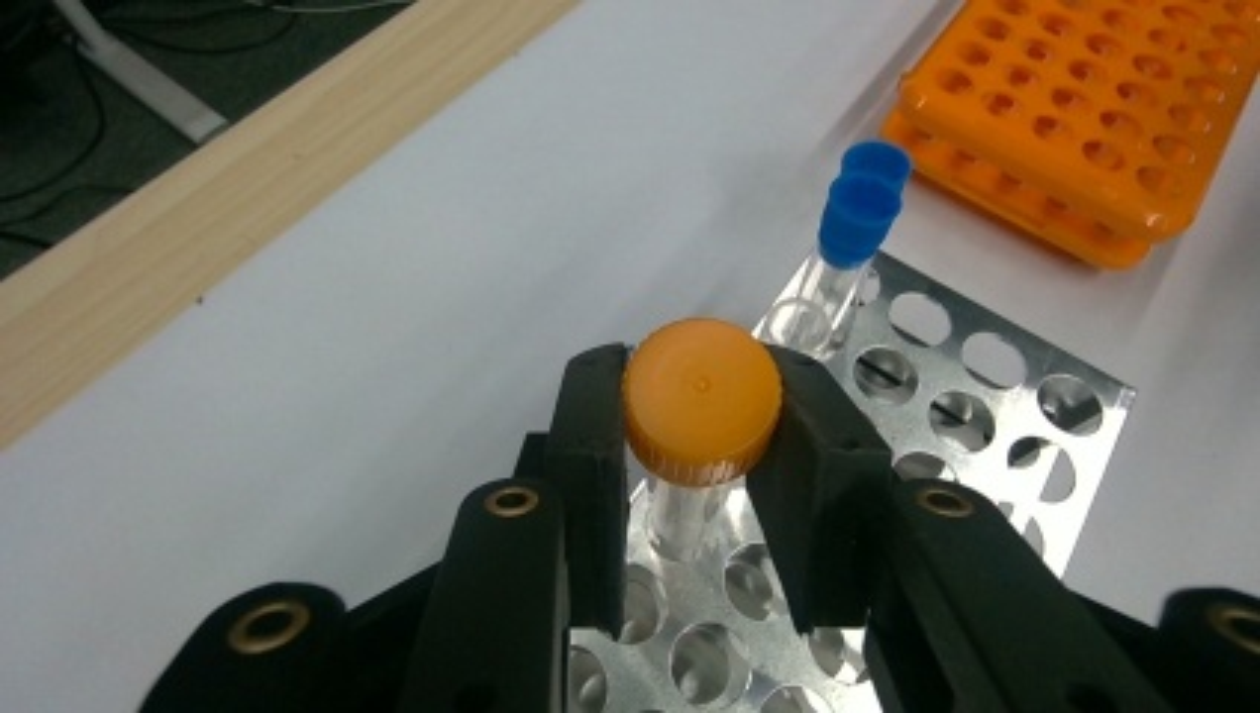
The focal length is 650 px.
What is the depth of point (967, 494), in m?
0.073
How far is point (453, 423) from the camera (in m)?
0.253
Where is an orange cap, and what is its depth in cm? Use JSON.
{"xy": [702, 393], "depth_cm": 9.1}
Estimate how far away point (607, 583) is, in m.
0.080
